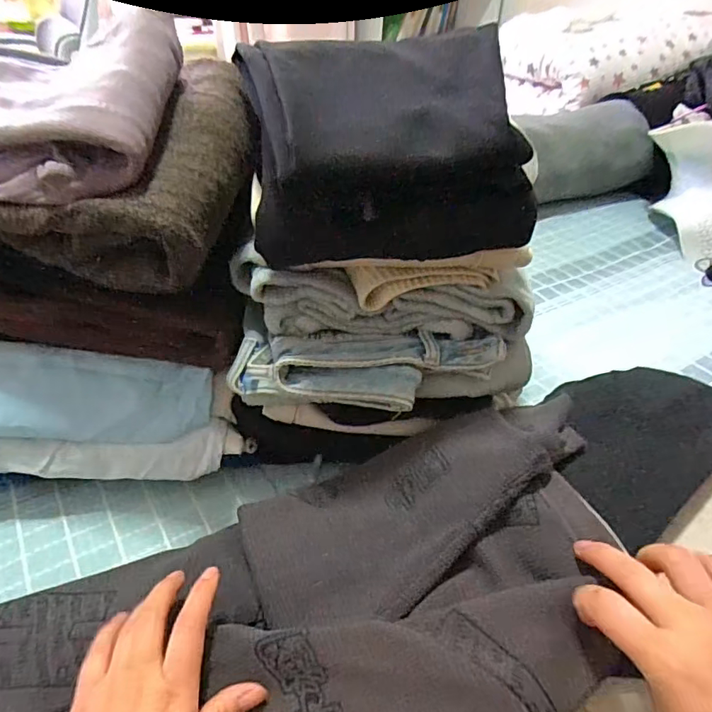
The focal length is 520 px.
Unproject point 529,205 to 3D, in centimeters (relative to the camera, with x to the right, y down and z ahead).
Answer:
(13.4, -11.6, 39.9)

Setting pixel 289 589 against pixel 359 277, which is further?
pixel 359 277

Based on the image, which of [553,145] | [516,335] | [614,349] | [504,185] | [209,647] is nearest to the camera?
[209,647]

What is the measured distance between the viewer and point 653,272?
0.932m

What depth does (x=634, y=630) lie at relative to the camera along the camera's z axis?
0.283 meters

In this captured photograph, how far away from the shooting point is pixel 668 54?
1.299m

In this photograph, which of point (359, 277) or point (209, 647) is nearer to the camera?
point (209, 647)

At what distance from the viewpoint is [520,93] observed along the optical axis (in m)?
1.422

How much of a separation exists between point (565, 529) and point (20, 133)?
0.478 metres

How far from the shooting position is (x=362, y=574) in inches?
15.19

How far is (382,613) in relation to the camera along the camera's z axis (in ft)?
1.158

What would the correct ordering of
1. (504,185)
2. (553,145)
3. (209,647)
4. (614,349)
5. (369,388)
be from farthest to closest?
(553,145), (614,349), (369,388), (504,185), (209,647)

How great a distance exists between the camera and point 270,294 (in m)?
0.454

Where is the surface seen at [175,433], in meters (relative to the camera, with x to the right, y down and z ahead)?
(-0.166, 0.071, 0.476)

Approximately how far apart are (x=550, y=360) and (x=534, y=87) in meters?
1.036

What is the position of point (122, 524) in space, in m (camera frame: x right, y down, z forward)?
(-0.216, 0.155, 0.478)

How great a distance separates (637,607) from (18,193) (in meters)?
0.487

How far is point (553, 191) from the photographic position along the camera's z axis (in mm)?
1101

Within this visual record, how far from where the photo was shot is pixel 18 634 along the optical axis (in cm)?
37.4

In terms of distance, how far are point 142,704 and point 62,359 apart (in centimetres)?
29.6

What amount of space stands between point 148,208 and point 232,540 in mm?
271

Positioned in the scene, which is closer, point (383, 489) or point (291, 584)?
point (291, 584)

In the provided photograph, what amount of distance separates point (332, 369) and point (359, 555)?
0.498ft
